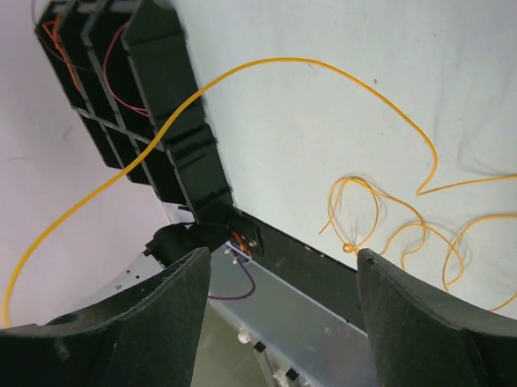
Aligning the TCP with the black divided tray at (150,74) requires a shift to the left.
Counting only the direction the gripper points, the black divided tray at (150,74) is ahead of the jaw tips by twelve inches.
